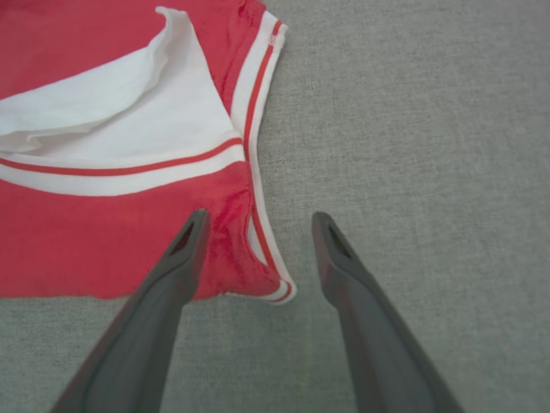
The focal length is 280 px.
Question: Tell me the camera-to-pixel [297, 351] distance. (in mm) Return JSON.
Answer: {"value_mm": 124}

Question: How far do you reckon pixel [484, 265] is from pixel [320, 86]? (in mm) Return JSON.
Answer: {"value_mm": 116}

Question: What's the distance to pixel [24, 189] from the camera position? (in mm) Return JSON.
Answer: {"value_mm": 134}

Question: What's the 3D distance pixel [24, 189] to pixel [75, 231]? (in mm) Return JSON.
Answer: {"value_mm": 38}

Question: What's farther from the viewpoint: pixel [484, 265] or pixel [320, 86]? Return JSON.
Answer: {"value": "pixel [320, 86]"}

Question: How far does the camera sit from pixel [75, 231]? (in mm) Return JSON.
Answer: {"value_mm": 130}

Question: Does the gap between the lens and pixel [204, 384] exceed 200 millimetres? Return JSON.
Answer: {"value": false}

